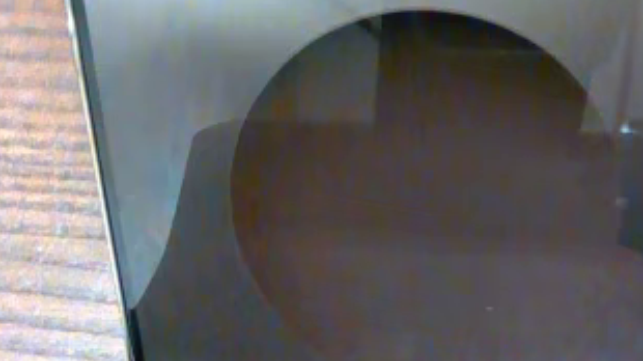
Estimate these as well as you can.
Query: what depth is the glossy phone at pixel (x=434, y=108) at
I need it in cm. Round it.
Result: about 8 cm
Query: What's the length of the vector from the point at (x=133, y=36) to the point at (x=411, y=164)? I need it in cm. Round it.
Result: about 3 cm
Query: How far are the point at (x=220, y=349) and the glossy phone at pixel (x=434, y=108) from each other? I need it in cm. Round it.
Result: about 4 cm
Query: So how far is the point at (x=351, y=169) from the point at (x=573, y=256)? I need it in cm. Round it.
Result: about 3 cm
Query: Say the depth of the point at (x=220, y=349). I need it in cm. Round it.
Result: about 9 cm
